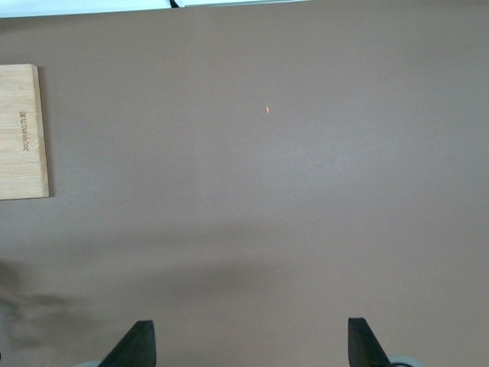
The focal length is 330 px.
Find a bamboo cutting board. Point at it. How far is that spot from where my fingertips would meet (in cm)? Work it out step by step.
Where the fingertips would meet: at (252, 324), depth ≈ 16.4 cm
Bamboo cutting board: at (23, 166), depth ≈ 59.2 cm
Ahead = object depth - fingertip depth = 59.2 - 16.4 = 42.8 cm
Right of the fingertips ≈ -44.5 cm
Down from the fingertips ≈ -13.1 cm
Distance = sqrt(ahead^2 + right^2 + down^2) = sqrt(42.8^2 + (-44.5)^2 + (-13.1)^2) = 63.1 cm
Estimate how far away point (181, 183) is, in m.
0.615
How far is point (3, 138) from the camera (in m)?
0.588
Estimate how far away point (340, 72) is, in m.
0.605
